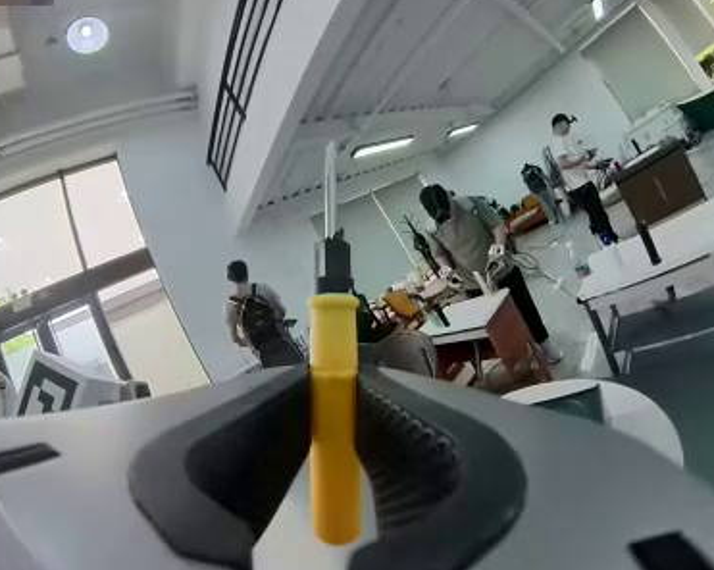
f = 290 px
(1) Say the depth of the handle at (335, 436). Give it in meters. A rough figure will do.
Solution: Estimated at 0.11 meters.
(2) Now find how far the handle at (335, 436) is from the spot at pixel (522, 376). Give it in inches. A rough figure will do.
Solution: My estimate is 74 inches.
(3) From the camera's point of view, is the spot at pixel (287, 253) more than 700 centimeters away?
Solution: No.
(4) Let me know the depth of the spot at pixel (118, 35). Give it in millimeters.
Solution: 2037 millimeters.
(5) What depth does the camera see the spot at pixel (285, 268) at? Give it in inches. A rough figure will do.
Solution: Approximately 171 inches.
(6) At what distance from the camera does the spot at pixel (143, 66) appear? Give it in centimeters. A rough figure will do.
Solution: About 267 centimeters.
